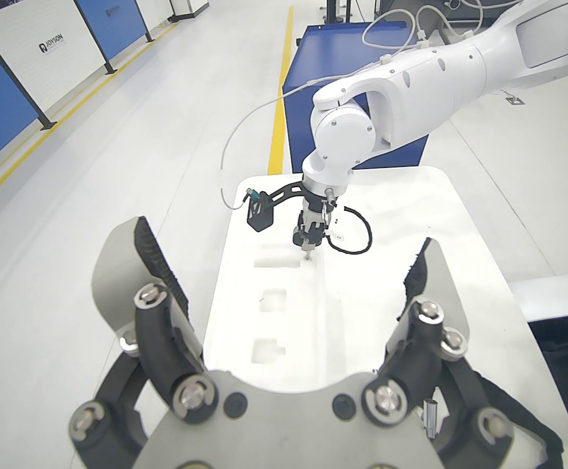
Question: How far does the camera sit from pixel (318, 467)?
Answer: 1.9in

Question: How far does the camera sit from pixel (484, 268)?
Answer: 20.1in

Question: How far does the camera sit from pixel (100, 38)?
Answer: 127.5in

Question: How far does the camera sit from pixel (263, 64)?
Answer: 115.8in

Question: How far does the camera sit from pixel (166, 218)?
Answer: 62.2in

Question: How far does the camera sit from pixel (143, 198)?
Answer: 67.5in

